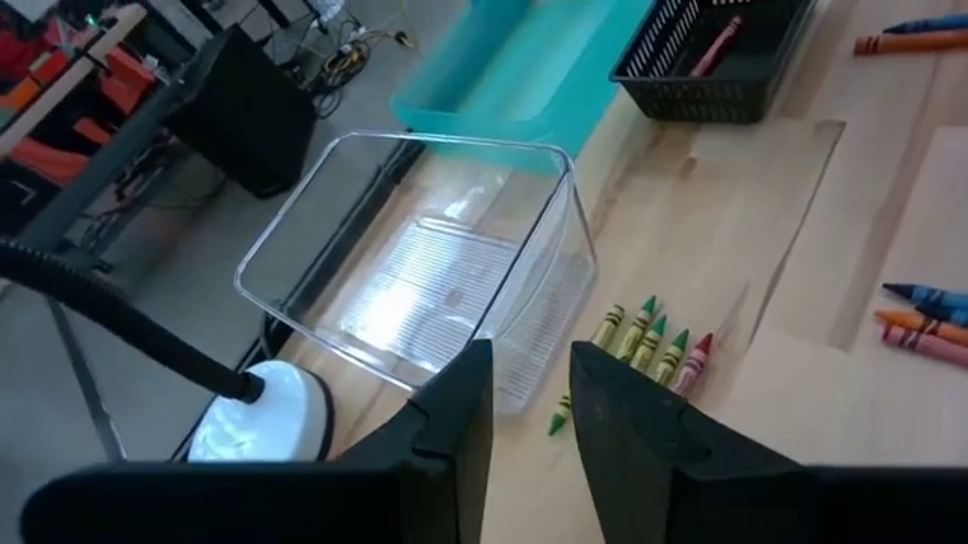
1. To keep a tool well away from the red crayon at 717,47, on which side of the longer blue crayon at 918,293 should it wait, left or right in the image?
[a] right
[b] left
a
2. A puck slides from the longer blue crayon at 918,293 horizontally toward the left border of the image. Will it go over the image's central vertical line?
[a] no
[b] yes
b
